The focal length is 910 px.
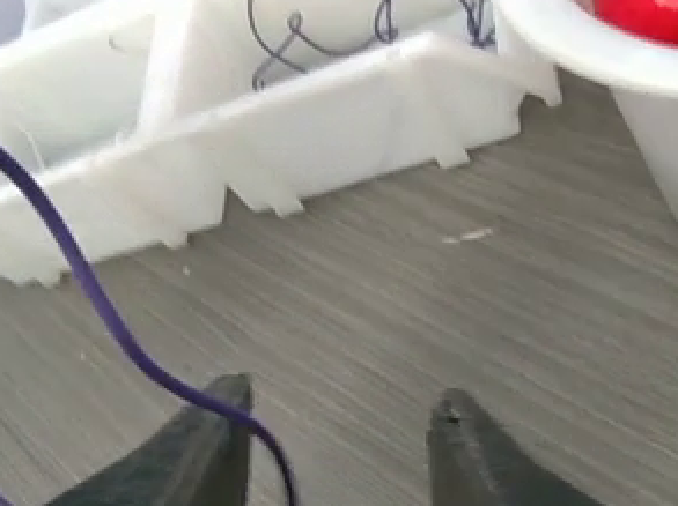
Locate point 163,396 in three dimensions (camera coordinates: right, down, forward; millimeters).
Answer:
(-86, 71, 445)

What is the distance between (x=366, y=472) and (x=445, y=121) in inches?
6.31

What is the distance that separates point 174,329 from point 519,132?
198 mm

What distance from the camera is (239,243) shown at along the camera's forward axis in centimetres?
47.7

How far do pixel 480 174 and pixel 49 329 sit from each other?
0.258 meters

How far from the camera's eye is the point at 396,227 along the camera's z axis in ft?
1.419

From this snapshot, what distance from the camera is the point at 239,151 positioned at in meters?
0.429

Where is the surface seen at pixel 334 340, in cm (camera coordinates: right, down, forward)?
(-0.2, 4.0, 41.3)

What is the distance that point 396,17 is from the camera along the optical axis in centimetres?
49.5

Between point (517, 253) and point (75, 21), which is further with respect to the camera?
point (75, 21)

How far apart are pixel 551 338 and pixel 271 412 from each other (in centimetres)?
13.0

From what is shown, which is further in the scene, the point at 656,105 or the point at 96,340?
the point at 96,340

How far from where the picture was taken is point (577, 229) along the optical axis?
386mm

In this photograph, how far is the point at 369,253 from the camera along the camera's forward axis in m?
0.432

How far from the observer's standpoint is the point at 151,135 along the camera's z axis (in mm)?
425

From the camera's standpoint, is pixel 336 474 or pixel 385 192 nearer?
pixel 336 474

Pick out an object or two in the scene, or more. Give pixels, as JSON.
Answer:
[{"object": "dark cable", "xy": [382, 28]}]

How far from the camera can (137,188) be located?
456mm
